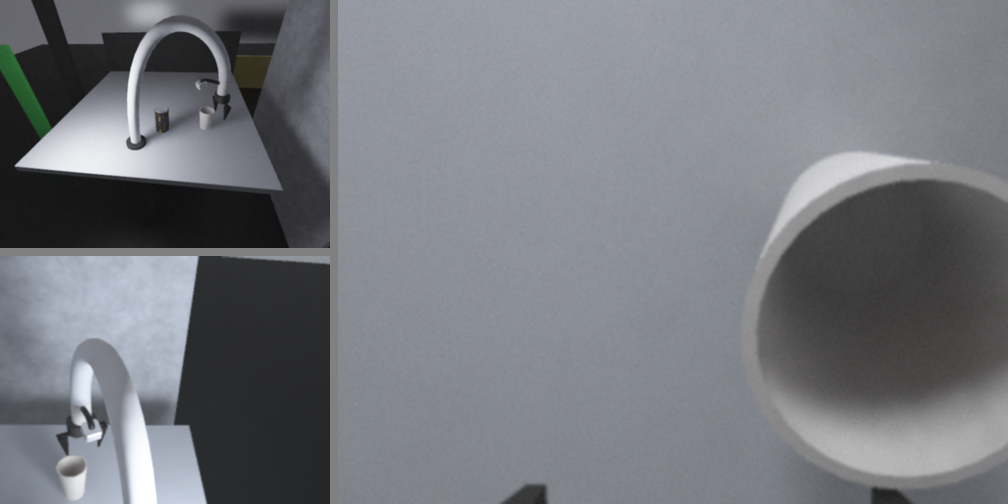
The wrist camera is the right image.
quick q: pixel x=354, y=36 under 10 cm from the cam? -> no
